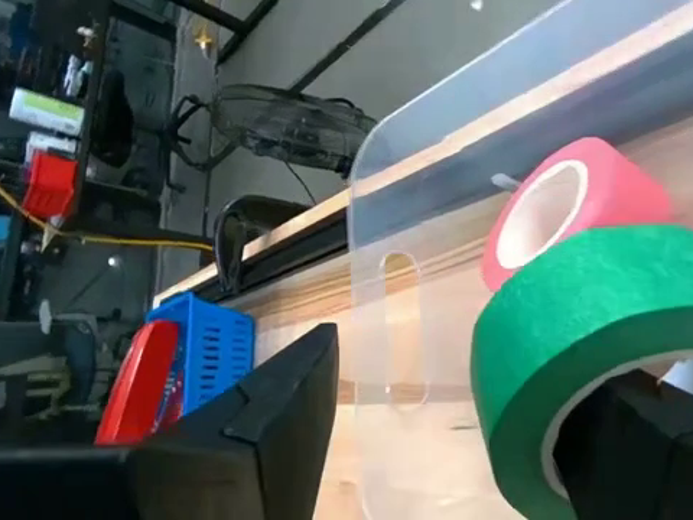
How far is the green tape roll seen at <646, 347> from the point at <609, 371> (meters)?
0.007 m

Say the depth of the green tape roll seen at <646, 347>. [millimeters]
68 mm

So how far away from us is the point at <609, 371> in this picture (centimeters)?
7.0 cm

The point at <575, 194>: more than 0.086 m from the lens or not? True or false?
true

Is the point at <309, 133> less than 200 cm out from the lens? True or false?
true

